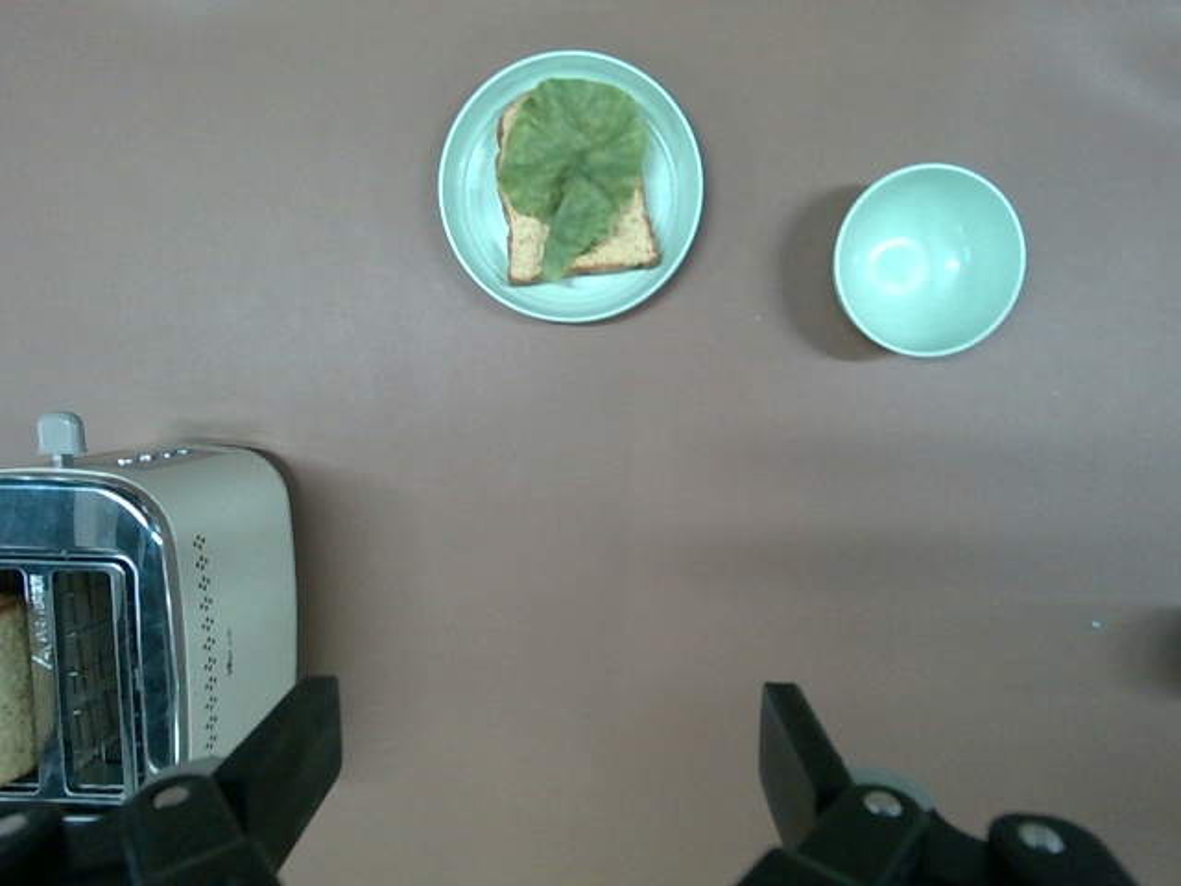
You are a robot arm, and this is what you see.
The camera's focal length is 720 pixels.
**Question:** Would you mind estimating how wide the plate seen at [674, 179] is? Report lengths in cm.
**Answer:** Around 19.9 centimeters across.

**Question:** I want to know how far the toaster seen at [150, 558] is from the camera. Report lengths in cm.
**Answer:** Roughly 41.2 centimeters.

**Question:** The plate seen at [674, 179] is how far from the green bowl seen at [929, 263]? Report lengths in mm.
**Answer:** My estimate is 205 millimeters.

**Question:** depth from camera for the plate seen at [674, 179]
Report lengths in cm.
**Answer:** Roughly 54.5 centimeters from the viewpoint.

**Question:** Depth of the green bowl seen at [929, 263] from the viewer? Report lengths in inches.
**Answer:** The green bowl seen at [929, 263] sits about 21.4 inches away.

